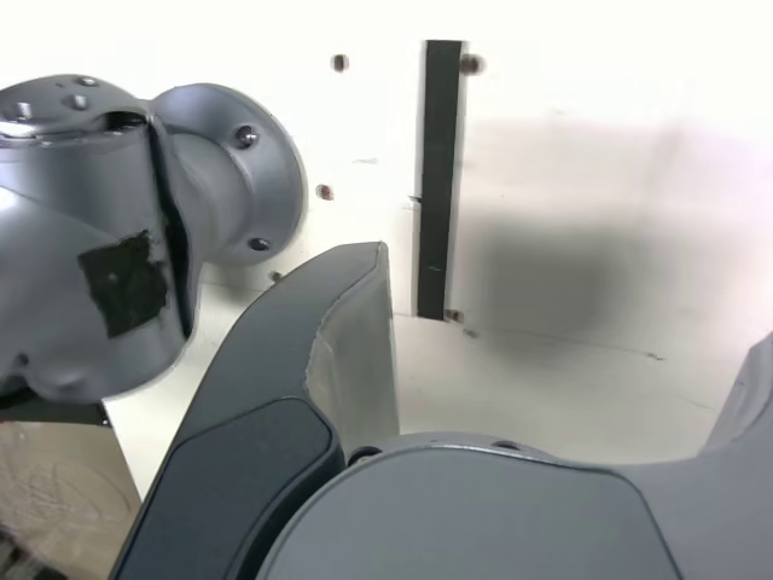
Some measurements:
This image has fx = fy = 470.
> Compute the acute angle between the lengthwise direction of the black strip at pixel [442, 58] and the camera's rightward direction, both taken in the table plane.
90 deg.
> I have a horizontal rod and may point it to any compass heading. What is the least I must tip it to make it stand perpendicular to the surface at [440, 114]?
89 deg.
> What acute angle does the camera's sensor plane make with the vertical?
57 deg.
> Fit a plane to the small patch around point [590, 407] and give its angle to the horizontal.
0 deg.
